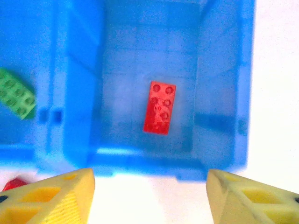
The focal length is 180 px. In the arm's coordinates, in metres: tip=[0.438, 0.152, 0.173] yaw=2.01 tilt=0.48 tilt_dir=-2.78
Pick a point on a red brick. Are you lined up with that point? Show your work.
Red brick: at (159, 106)
Where the gripper would land: (146, 138)
Gap right in the image ≈ 0.016 m
Gap up in the image ≈ 0.042 m
Image right, in the arm's axes = (cos(yaw), sin(yaw)) = (cos(2.01), sin(2.01)) = (-0.425, 0.905)
Image up, in the arm's axes = (-sin(yaw), cos(yaw)) = (-0.905, -0.425)
Move = gap right × image right + gap up × image up = 0.016 × (-0.425, 0.905) + 0.042 × (-0.905, -0.425) = (-0.045, -0.003) m
Goal = tip + move = (0.438, 0.152) + (-0.045, -0.003) = (0.393, 0.149) m
Length of the move = √((-0.045)² + (-0.003)²) = 0.045 m
Lined up (within 0.02 m)? 0.045 ≥ 0.02, so no
